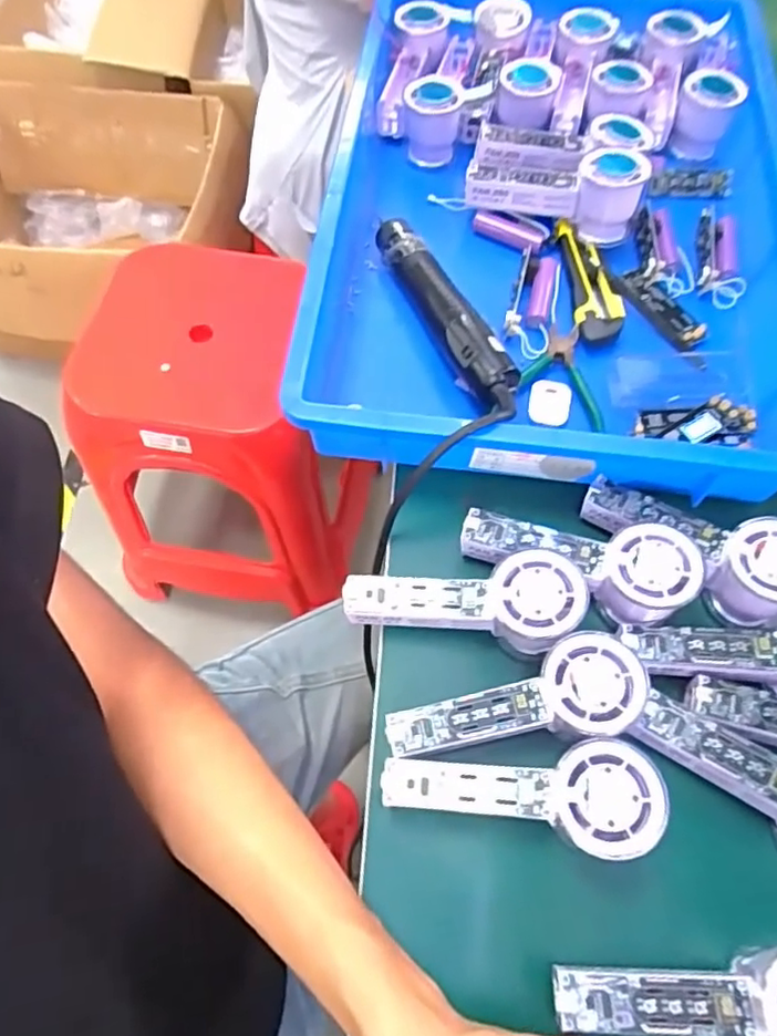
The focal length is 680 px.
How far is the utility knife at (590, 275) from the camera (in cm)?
56.9
